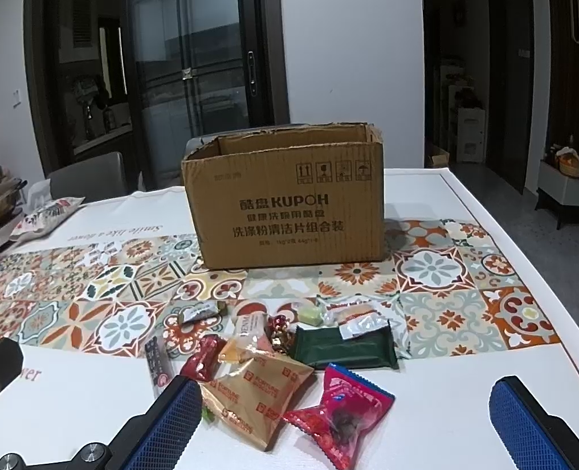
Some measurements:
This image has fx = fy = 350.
### Can you estimate how far the spot at (325, 99) is from the tan biscuit bag @ (256, 396) (centimetres)?
~141.2 centimeters

### Between the dark green packet @ (345, 344) and the tan biscuit bag @ (256, 396), which is nearer the lens?
The tan biscuit bag

### Compute the depth of the spot at (370, 254) in camera coordinates. Report lengths in centimetres.
~41.8 centimeters

### What's the camera depth reading for the open cardboard box @ (286, 200) (centimetres)?
~39.7 centimeters

### So how far away from us is the pink packet @ (343, 412) in this picture (centimetres)?
~21.3 centimeters

### Can you tell how far the spot at (325, 99) is from the camera (centimetres)?
~144.4 centimeters

### I'd like the distance from the camera to the spot at (557, 362). Report lengths in centimetres.
~22.8 centimeters

### quick q: the spot at (239, 76) farther from cam than the spot at (411, 468)?
Yes

